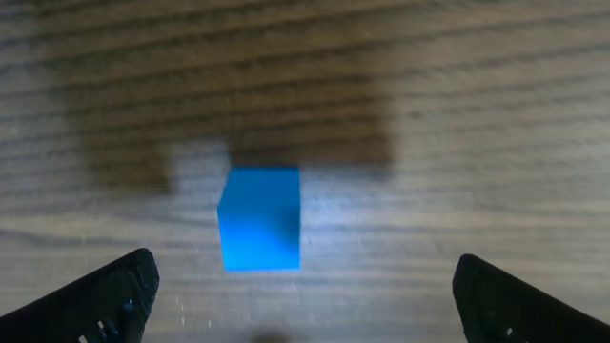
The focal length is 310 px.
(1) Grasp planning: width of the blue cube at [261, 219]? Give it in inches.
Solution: Roughly 1.0 in
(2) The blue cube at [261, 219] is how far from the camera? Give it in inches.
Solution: Roughly 3.9 in
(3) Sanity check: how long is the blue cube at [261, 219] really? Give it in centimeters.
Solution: Roughly 3.7 cm
